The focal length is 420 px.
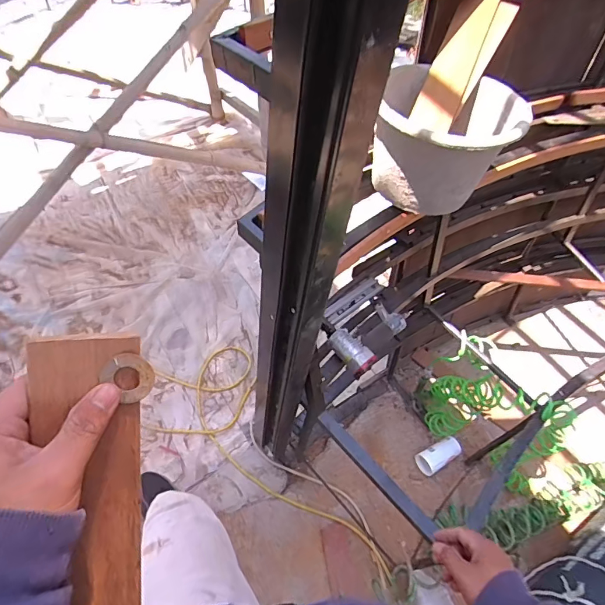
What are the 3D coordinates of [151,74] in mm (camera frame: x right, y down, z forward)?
(-528, -796, 1452)

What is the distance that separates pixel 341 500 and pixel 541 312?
1.052 metres

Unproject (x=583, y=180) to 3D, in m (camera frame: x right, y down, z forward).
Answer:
(0.893, -0.389, 1.342)

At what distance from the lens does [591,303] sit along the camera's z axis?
1753 millimetres

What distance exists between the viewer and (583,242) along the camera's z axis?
1.719 metres

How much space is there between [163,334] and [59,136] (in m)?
0.706

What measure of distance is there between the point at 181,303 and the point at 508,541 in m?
1.260

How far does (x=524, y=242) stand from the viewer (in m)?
1.420

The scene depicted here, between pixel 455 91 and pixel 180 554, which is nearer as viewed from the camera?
pixel 180 554

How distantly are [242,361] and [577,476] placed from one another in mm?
1114

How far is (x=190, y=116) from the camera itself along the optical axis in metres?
2.342

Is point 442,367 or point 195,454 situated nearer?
point 195,454

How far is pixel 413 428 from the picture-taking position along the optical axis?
1380 millimetres

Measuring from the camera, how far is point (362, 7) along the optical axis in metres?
0.291

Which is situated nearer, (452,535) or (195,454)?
(452,535)

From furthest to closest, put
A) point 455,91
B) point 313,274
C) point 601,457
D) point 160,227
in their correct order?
point 160,227
point 601,457
point 455,91
point 313,274

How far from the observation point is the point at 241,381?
143.6cm

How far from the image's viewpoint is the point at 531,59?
992mm

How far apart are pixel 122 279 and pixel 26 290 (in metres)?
0.323

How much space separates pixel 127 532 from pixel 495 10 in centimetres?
100.9

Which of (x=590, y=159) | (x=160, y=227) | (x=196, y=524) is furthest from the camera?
(x=160, y=227)

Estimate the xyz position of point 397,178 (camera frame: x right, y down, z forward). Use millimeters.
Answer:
(174, -227, 769)

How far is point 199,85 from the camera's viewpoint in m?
2.213
